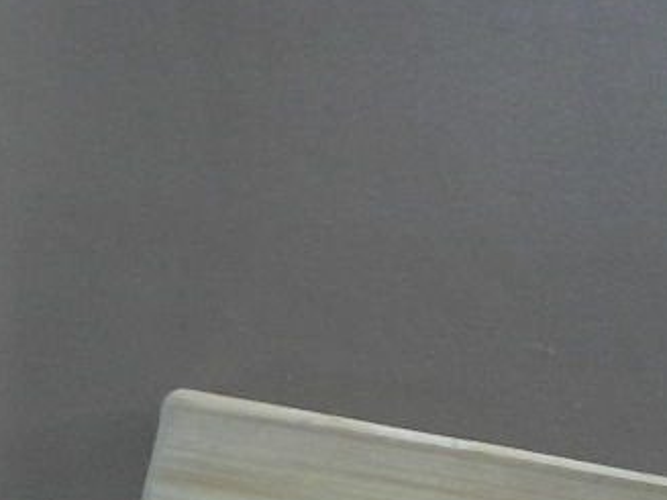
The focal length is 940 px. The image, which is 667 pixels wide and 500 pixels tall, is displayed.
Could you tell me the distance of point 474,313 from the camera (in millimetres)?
220

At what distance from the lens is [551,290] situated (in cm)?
21.9

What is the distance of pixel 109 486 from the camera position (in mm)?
221

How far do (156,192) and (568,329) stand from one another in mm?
106

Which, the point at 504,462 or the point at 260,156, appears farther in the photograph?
the point at 260,156

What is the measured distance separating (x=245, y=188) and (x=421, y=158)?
0.044m

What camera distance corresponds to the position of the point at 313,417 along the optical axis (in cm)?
19.8

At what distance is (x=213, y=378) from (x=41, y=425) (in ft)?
0.139

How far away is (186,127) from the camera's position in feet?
0.791

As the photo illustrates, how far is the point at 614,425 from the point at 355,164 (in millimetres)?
87

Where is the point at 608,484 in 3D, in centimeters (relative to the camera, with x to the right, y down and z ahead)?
(5.5, 4.7, 18.6)

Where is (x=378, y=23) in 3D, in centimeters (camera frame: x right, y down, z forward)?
(1.2, -5.8, 24.2)

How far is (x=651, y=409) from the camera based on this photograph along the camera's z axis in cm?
21.0

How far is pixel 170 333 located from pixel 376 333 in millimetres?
50

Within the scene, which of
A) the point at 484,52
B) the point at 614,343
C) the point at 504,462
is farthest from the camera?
the point at 484,52

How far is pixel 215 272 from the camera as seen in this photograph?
23.1 cm

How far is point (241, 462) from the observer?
0.644 feet

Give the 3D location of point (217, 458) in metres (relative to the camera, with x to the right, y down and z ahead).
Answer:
(-0.024, 0.043, 0.197)

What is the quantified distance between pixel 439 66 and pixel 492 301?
6.1 centimetres

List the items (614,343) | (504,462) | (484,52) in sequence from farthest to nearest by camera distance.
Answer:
1. (484,52)
2. (614,343)
3. (504,462)

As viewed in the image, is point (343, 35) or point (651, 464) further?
point (343, 35)

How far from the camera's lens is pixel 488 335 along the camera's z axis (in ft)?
0.717
